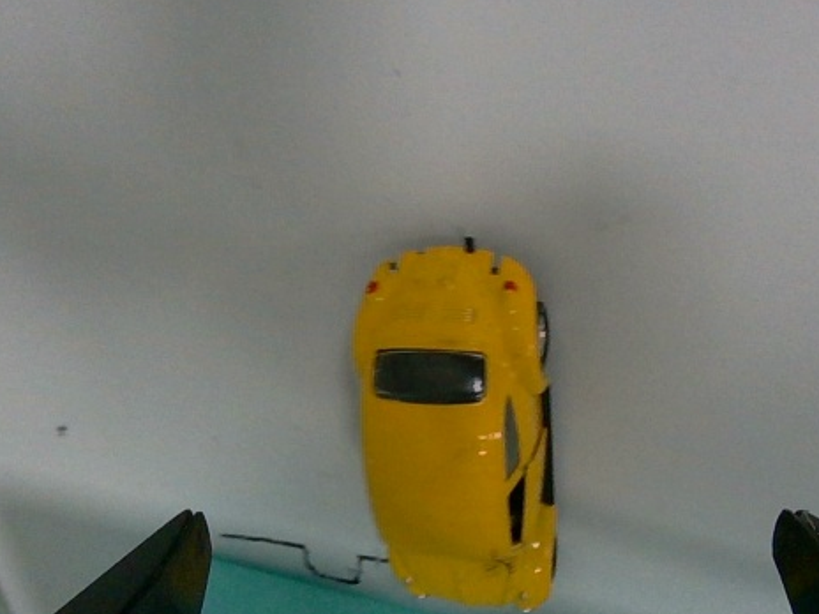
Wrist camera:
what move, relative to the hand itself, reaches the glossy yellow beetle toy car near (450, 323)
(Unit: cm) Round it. I'd say 0 cm left, 0 cm up and 6 cm forward.
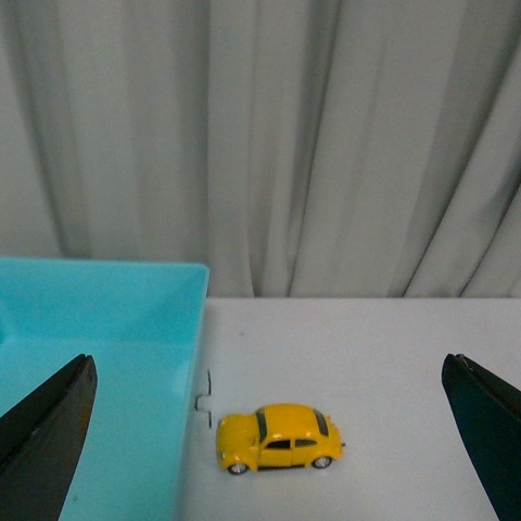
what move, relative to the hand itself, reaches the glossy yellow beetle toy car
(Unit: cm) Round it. I'd say 4 cm right, 22 cm down and 15 cm forward.
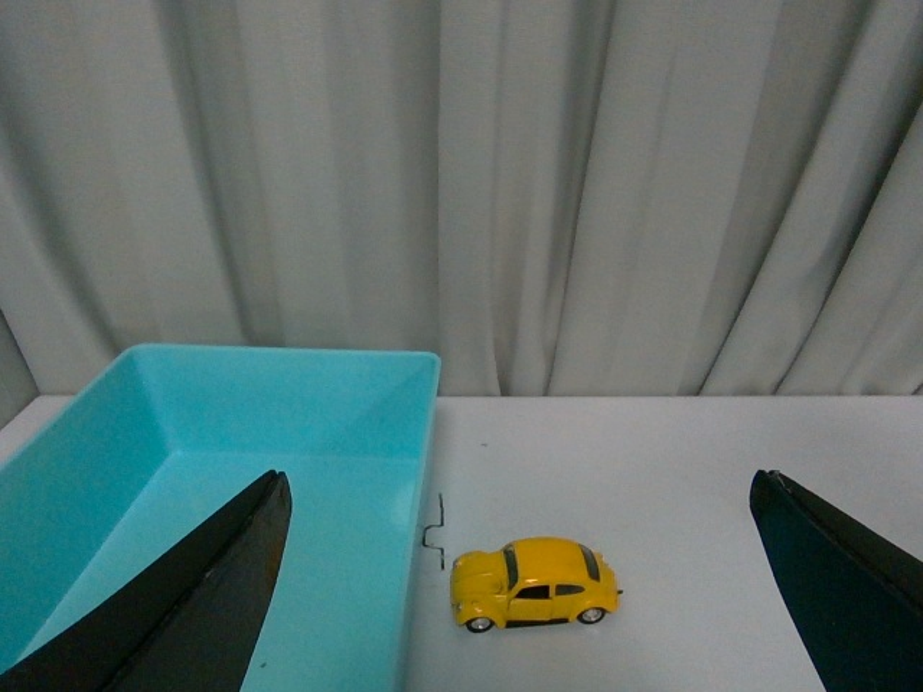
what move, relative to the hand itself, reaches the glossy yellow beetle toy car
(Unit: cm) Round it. I'd say 4 cm right, 22 cm down and 15 cm forward.
